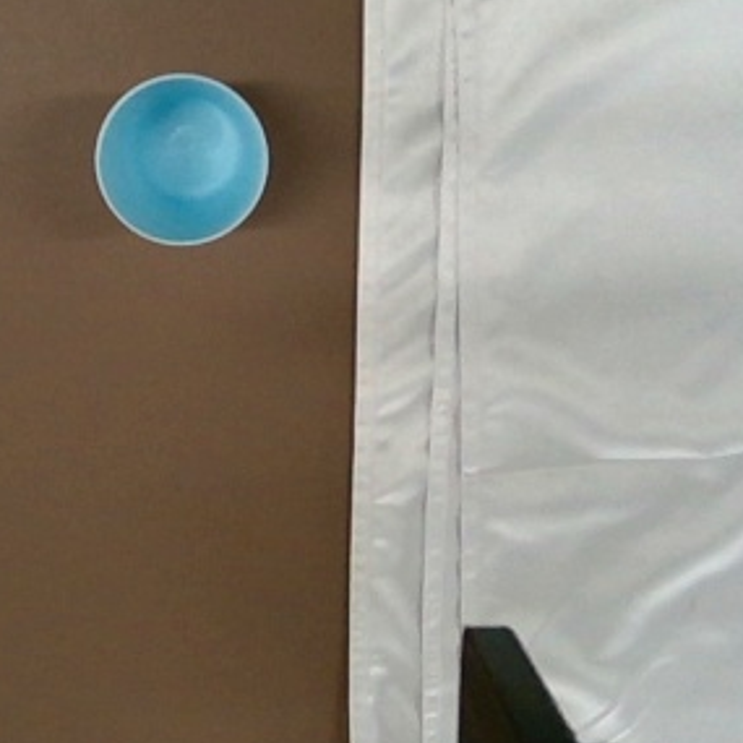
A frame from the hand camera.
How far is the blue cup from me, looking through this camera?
52.2 cm
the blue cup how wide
8.3 cm
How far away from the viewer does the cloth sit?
54.8 cm
